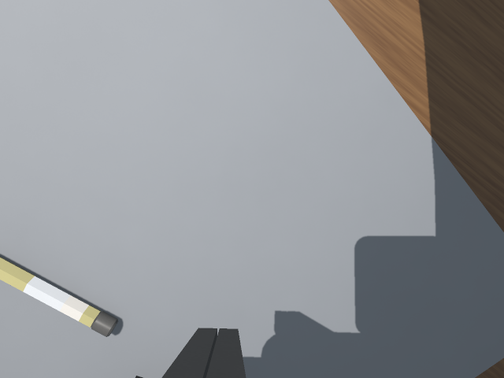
To center on point (38, 179), the arm must translate left.
The gripper's remaining advance to be level with the pencil is 7.9 centimetres.
I can touch point (54, 168) with my fingertips by moving 9.8 centimetres to the left, 4.5 centimetres up and 8.9 centimetres forward.
The pencil is positioned to the gripper's left.
